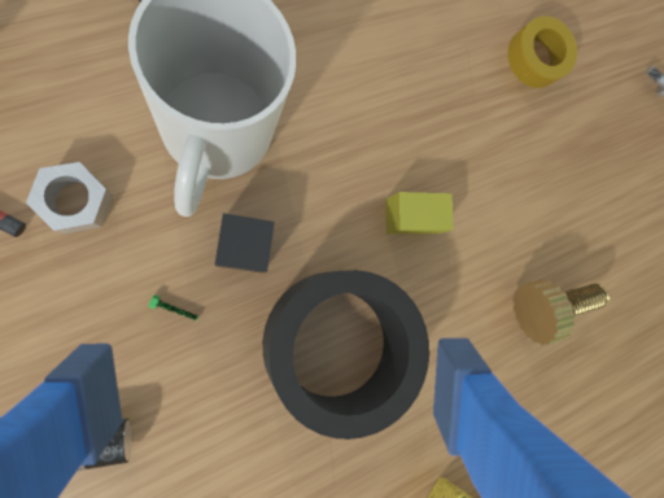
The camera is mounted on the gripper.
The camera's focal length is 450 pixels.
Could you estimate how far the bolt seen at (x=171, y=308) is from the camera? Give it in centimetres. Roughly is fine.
Estimated at 30 centimetres.

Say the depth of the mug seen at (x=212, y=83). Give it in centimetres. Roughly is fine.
Maybe 31 centimetres.

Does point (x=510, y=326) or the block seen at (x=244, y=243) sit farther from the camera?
Point (x=510, y=326) sits farther back.

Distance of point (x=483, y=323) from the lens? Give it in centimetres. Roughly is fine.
It's about 36 centimetres away.

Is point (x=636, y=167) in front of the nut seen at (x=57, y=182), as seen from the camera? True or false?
false

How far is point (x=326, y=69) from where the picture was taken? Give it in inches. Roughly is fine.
Approximately 13 inches.

